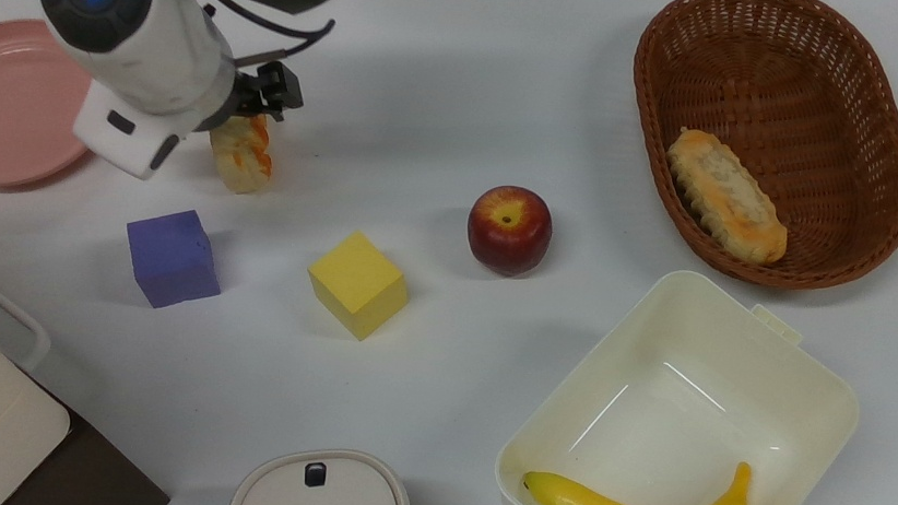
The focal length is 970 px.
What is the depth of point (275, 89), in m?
0.820
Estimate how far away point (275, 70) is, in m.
0.824
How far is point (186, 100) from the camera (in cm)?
69.7
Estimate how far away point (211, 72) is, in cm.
69.5
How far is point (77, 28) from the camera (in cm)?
57.9
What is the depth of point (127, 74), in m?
0.613
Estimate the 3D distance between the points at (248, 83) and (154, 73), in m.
0.203
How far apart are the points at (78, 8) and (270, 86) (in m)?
0.255
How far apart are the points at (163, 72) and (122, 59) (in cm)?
3.6
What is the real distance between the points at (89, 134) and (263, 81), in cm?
15.9
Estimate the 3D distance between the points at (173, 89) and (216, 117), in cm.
11.6
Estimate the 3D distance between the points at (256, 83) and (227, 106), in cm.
5.0
